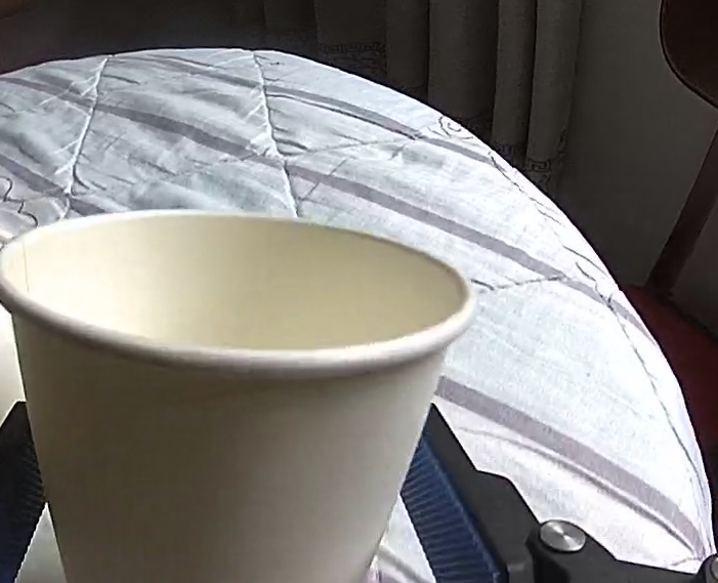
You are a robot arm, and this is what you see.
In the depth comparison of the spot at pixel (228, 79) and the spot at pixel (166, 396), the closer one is the spot at pixel (166, 396).
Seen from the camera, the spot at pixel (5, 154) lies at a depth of 11.1 in.
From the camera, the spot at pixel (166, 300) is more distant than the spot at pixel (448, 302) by 0.8 in.
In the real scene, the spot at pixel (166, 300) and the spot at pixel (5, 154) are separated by 9.1 in, point to point.
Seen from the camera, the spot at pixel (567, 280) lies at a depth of 8.5 in.
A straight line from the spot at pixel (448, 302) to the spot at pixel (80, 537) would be 2.6 in long.
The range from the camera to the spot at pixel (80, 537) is 3.3 in.
